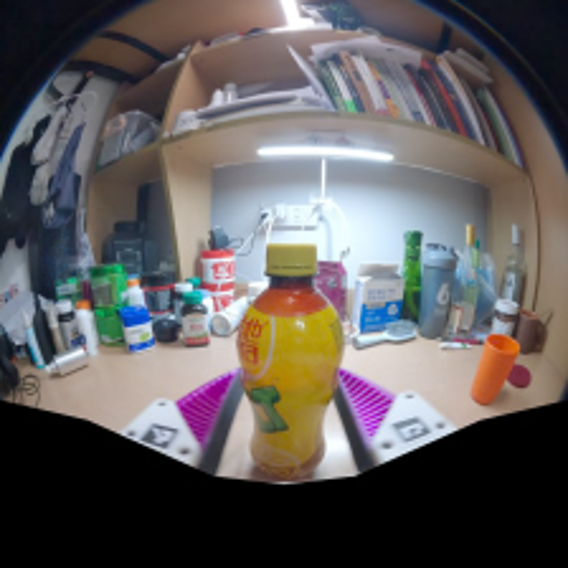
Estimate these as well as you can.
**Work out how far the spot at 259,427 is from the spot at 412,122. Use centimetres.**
Close to 51.5 cm.

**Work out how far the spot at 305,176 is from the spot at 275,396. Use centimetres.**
Close to 72.4 cm.

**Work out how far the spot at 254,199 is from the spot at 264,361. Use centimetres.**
Close to 71.7 cm.

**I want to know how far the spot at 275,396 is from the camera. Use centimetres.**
11.4 cm, roughly.

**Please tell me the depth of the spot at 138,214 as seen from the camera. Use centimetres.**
The spot at 138,214 sits about 70.8 cm away.

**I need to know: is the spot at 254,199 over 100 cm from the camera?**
Nope.

